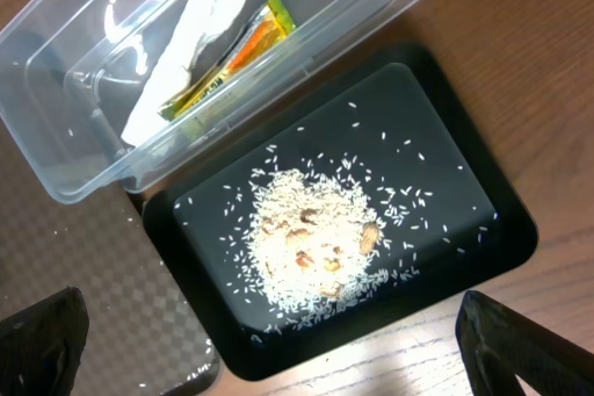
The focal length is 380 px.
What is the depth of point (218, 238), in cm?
35.8
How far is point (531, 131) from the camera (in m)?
0.284
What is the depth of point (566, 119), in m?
0.278
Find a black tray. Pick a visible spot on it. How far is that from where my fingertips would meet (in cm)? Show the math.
Where the fingertips would meet: at (266, 323), depth ≈ 9.5 cm
Black tray: at (392, 94), depth ≈ 30.6 cm
Forward = object depth - fingertip depth = 30.6 - 9.5 = 21.1 cm
Right of the fingertips ≈ 10.3 cm
Down from the fingertips ≈ -10.9 cm
Straight-line distance = √(forward² + right² + down²) = √(21.1² + 10.3² + (-10.9)²) = 25.9 cm
